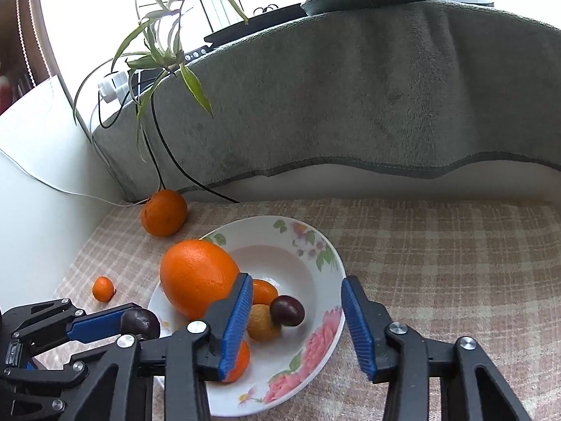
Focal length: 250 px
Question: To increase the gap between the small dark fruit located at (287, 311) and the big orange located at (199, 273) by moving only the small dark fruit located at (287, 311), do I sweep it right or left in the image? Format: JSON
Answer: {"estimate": "right"}

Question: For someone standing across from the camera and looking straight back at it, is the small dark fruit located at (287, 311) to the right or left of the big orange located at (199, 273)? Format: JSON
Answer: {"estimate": "left"}

